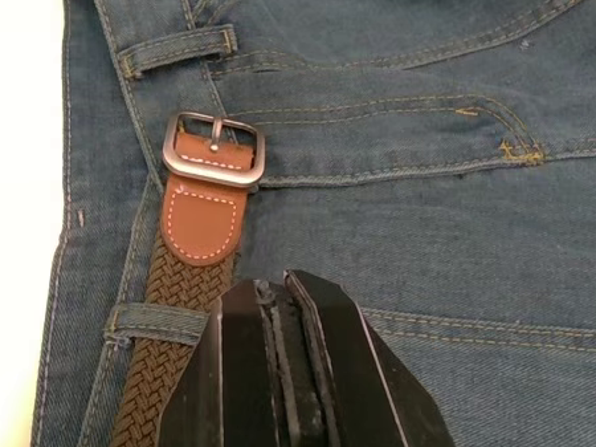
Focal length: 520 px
Let me know whether the buckle at pixel (245,179) exceeds 50 millimetres in width. Return a boolean. Answer: False
How much distance separates the camera from the woven belt (mm)? No need to be exact. Say it as you would aloud. Answer: One hundred forty-eight millimetres
What's the depth to the buckle at pixel (245,179) (mm)? No need to be exact. Say it as you would aloud. Answer: One hundred forty-nine millimetres
